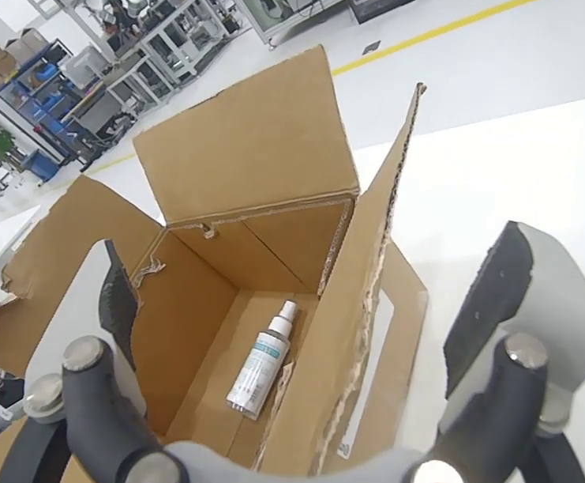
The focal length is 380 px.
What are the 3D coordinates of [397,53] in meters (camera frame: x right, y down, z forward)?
(0.607, -1.106, 2.161)

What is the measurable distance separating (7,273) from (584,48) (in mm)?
1857

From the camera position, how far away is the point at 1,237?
2.135m

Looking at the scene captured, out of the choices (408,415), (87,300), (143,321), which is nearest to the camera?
(87,300)

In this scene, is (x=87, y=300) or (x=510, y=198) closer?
(x=87, y=300)

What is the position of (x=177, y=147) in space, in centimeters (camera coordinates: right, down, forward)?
(-13.2, -10.4, 42.5)

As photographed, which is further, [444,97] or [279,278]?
[444,97]

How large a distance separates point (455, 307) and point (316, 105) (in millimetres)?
236

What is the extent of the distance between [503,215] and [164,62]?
17.401 feet

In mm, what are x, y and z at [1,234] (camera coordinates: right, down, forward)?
(-1690, -37, 2193)

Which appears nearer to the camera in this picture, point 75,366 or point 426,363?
point 75,366

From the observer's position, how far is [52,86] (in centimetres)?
511.4

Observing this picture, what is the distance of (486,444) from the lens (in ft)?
0.213

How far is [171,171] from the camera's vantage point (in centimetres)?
45.0

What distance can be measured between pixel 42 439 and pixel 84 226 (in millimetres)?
431

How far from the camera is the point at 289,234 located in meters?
0.401

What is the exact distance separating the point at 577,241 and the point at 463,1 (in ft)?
7.705

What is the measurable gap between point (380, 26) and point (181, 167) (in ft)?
8.609

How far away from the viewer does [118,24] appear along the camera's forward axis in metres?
4.646

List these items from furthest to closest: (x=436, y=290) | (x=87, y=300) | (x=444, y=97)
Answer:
1. (x=444, y=97)
2. (x=436, y=290)
3. (x=87, y=300)

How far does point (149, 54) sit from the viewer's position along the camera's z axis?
184.85 inches

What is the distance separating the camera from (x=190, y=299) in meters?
0.535

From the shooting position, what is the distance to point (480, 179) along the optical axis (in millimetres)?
448
